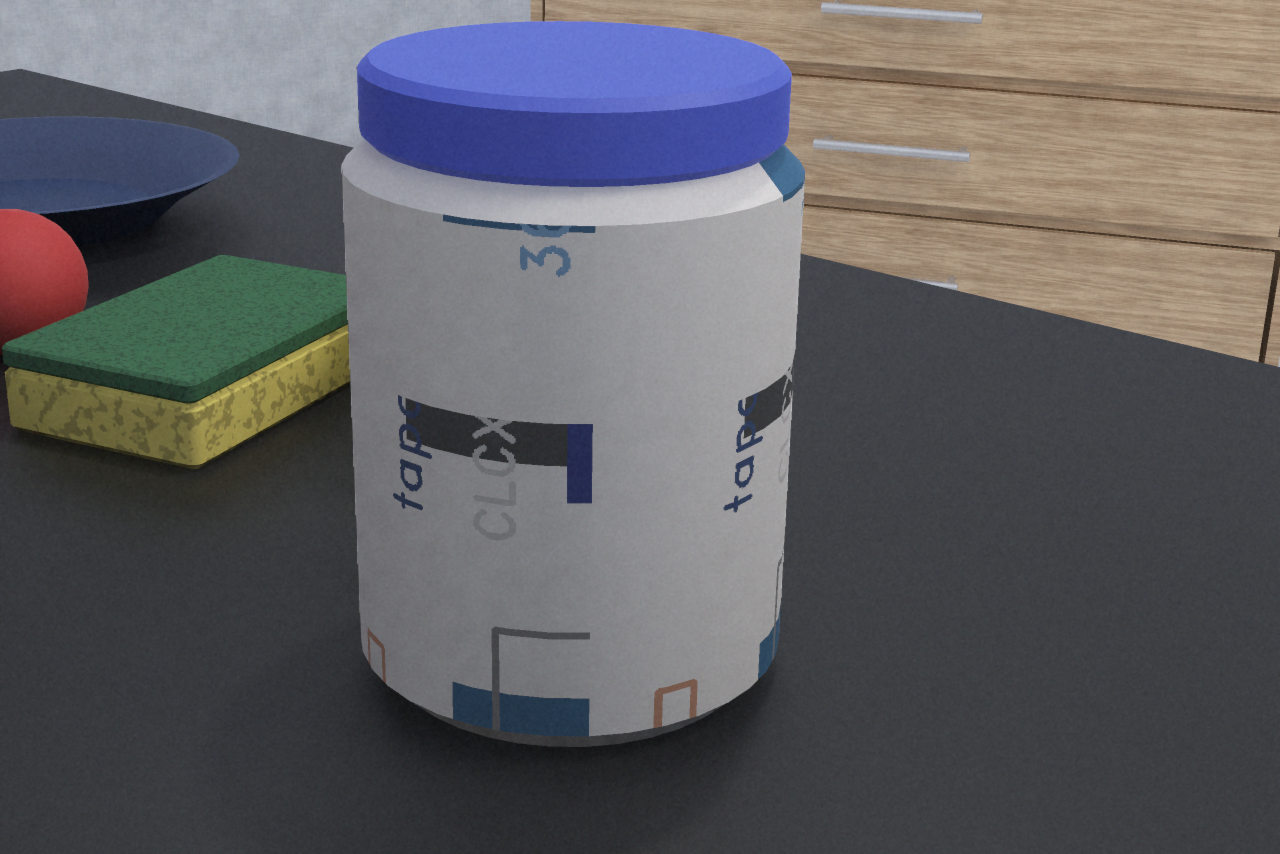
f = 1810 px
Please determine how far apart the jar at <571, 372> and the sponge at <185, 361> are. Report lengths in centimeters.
18.7cm
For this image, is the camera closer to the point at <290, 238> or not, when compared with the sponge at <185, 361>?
no
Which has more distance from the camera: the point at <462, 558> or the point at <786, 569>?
the point at <786, 569>
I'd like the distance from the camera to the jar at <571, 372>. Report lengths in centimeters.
30.8cm
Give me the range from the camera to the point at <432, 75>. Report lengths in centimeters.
31.1cm
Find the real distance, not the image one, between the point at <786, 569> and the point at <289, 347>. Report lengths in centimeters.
15.5cm
